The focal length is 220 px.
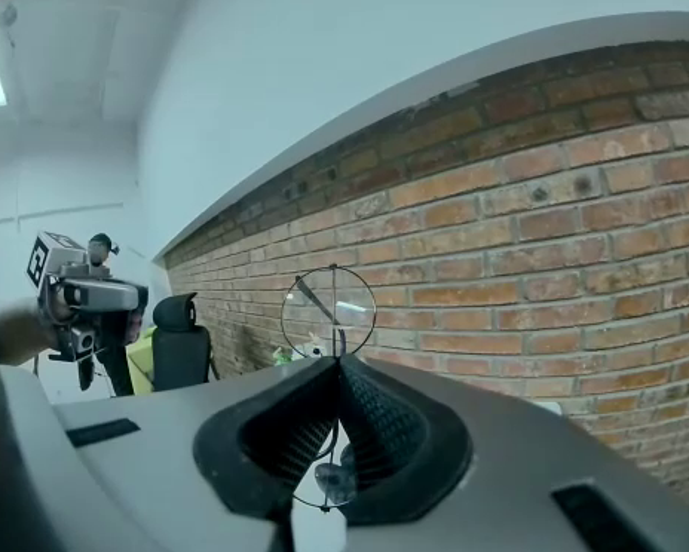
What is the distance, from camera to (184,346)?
0.841 meters

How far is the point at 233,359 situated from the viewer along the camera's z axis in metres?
1.352

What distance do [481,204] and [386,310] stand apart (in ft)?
1.111

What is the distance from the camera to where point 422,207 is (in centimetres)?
46.2

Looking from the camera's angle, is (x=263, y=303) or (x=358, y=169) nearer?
(x=358, y=169)

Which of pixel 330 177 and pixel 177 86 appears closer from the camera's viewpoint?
pixel 330 177

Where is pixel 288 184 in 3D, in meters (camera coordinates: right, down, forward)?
(-0.182, -0.294, 0.675)

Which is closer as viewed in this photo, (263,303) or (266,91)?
(266,91)

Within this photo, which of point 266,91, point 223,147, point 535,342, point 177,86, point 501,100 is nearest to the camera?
point 501,100

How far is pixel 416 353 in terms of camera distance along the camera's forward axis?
557mm

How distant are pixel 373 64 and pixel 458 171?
0.261m

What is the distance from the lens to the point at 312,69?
35.8cm

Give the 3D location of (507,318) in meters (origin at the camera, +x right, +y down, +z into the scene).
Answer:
(0.334, 0.095, 0.410)

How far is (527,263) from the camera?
1.192 ft

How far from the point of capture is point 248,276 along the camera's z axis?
3.161 feet

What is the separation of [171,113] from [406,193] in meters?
1.411

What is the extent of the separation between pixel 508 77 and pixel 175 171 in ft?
4.634

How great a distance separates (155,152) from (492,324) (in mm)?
2106

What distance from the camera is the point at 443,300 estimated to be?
48.4cm

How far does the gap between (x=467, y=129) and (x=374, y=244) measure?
33.0 centimetres

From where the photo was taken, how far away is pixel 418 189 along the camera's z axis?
0.452 metres

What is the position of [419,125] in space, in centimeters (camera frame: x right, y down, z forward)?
(16.5, -32.0, 40.5)

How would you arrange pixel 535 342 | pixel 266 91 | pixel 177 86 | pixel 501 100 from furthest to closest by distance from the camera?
1. pixel 177 86
2. pixel 266 91
3. pixel 535 342
4. pixel 501 100
